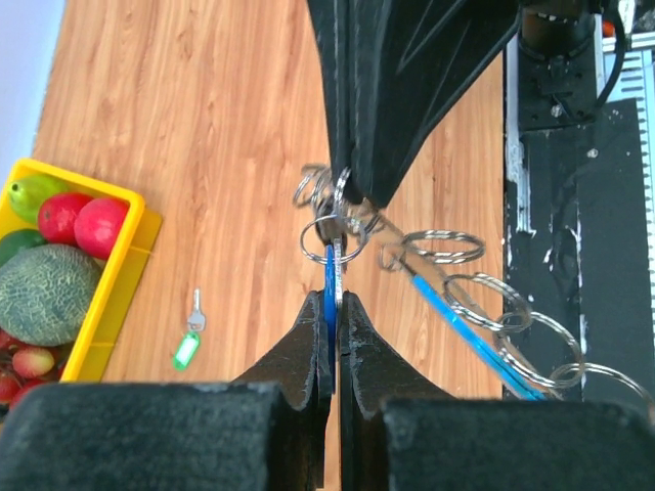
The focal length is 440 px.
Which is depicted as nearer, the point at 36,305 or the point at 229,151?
the point at 36,305

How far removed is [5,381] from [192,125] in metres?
0.38

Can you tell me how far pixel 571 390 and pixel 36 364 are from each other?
0.56m

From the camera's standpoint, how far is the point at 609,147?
1.325ft

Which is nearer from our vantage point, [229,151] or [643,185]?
[643,185]

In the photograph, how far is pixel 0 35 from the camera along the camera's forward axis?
692mm

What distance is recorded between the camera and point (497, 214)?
433mm

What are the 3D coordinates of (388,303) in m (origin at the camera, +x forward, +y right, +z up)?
(0.452, 0.062, -0.059)

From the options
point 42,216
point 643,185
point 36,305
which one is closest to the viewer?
point 643,185

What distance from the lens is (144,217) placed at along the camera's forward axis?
1.797 ft

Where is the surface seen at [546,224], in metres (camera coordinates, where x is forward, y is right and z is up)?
(0.412, 0.207, 0.020)

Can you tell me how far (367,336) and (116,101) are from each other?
69.1cm

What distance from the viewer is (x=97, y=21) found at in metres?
0.73

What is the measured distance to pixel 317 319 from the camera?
0.387 ft

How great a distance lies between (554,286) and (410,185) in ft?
0.57

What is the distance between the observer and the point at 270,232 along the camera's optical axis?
521mm

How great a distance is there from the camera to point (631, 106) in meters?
0.40
